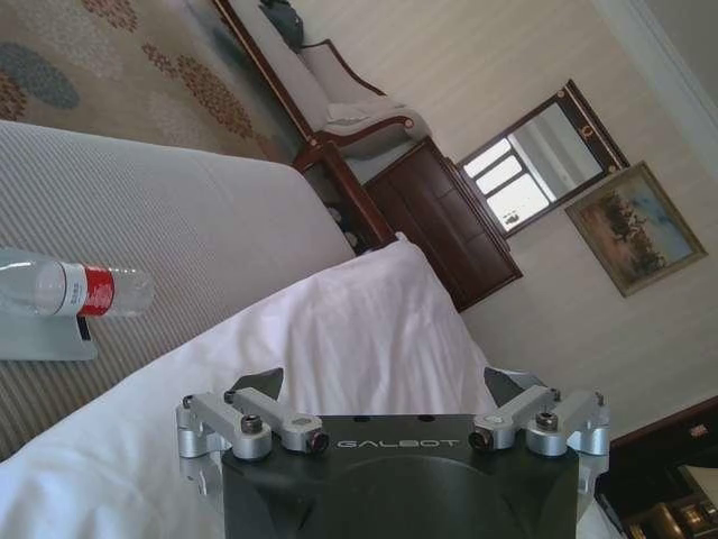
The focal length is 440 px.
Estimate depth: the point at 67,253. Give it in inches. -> 22.9in
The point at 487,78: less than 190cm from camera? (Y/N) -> N
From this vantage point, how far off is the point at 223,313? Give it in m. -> 0.794m
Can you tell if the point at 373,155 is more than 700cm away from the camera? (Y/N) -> N
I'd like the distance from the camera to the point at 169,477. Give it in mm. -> 318mm
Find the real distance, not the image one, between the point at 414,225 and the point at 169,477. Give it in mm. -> 2930mm
